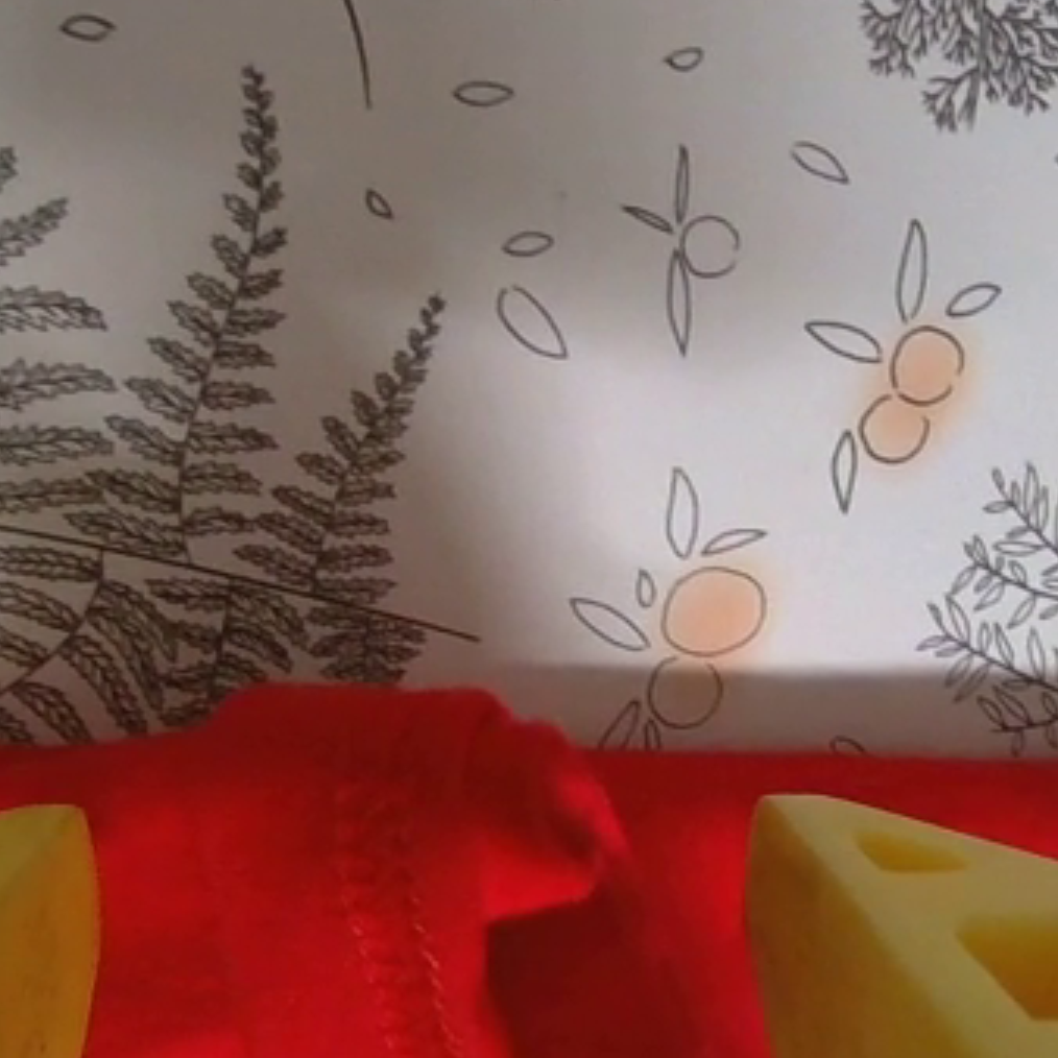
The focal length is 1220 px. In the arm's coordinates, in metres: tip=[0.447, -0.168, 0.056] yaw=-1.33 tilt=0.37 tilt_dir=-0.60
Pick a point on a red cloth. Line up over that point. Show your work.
Red cloth: pixel (411, 924)
Spot straight below the gripper: (377, 769)
Gap right in the picture ≈ 0.002 m
Gap up in the picture ≈ -0.014 m
Picture right, in the arm's axes = (cos(yaw), sin(yaw)) = (cos(-1.33), sin(-1.33)) = (0.238, -0.971)
Picture up, in the arm's axes = (-sin(yaw), cos(yaw)) = (0.971, 0.238)
Move = gap right · picture right + gap up · picture up = 0.002 · (0.238, -0.971) + (-0.014) · (0.971, 0.238) = (-0.013, -0.005) m
Goal = tip + move = (0.447, -0.168) + (-0.013, -0.005) = (0.434, -0.173) m
Length of the move = √((-0.013)² + (-0.005)²) = 0.014 m
Already lined up (within 0.02 m)? 0.014 < 0.02, so yes
